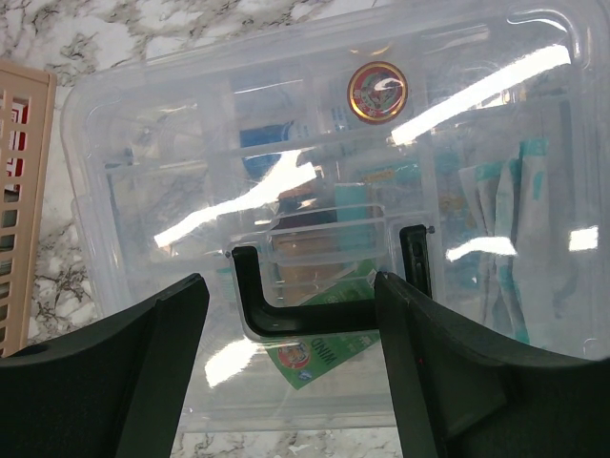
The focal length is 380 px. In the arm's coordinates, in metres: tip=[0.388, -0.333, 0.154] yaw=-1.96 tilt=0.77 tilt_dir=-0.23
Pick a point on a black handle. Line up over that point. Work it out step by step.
Black handle: pixel (268, 320)
Spot straight below the gripper: (325, 236)
Offset right in the image ≈ -0.011 m
Offset up in the image ≈ -0.018 m
Image right, in the arm's axes = (cos(yaw), sin(yaw)) = (cos(-1.96), sin(-1.96)) = (-0.379, -0.925)
Image up, in the arm's axes = (-sin(yaw), cos(yaw)) = (0.925, -0.379)
Move = offset right × image right + offset up × image up = -0.011 × (-0.379, -0.925) + (-0.018) × (0.925, -0.379) = (-0.012, 0.017) m
Goal = tip + move = (0.388, -0.333) + (-0.012, 0.017) = (0.376, -0.316) m
Distance to move = √((-0.012)² + 0.017²) = 0.021 m
Lined up to begin with (within 0.02 m)? 0.021 ≥ 0.02, so no
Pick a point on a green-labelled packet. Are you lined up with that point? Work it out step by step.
Green-labelled packet: pixel (303, 360)
Spot straight below the gripper: (325, 236)
Offset right in the image ≈ 0.003 m
Offset up in the image ≈ -0.040 m
Image right, in the arm's axes = (cos(yaw), sin(yaw)) = (cos(-1.96), sin(-1.96)) = (-0.379, -0.925)
Image up, in the arm's axes = (-sin(yaw), cos(yaw)) = (0.925, -0.379)
Move = offset right × image right + offset up × image up = 0.003 × (-0.379, -0.925) + (-0.040) × (0.925, -0.379) = (-0.038, 0.012) m
Goal = tip + move = (0.388, -0.333) + (-0.038, 0.012) = (0.350, -0.321) m
Distance to move = √((-0.038)² + 0.012²) = 0.040 m
Lined up (within 0.02 m)? 0.040 ≥ 0.02, so no
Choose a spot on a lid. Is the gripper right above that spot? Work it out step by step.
Lid: pixel (299, 143)
Spot straight below the gripper: (325, 236)
Offset right in the image ≈ -0.019 m
Offset up in the image ≈ 0.069 m
Image right, in the arm's axes = (cos(yaw), sin(yaw)) = (cos(-1.96), sin(-1.96)) = (-0.379, -0.925)
Image up, in the arm's axes = (-sin(yaw), cos(yaw)) = (0.925, -0.379)
Move = offset right × image right + offset up × image up = -0.019 × (-0.379, -0.925) + 0.069 × (0.925, -0.379) = (0.071, -0.009) m
Goal = tip + move = (0.388, -0.333) + (0.071, -0.009) = (0.459, -0.342) m
Distance to move = √(0.071² + (-0.009)²) = 0.072 m
Lined up (within 0.02 m)? 0.072 ≥ 0.02, so no
